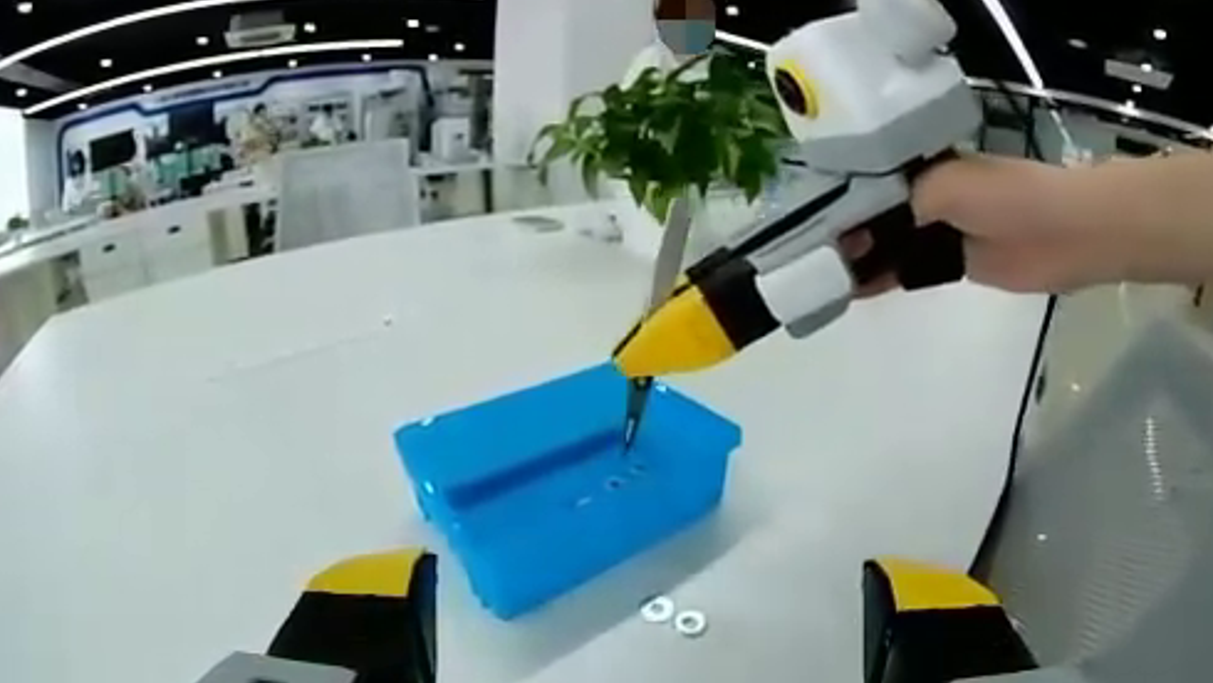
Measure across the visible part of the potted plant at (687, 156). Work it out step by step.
Actual span ≈ 24.2 cm
Opposite edges: (617, 86), (728, 197)
Span in the image = sqrt((728 - 617)^2 + (197 - 86)^2) = 157 px
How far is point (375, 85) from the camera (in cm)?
426.6
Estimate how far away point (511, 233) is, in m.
1.027
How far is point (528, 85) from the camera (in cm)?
310.5
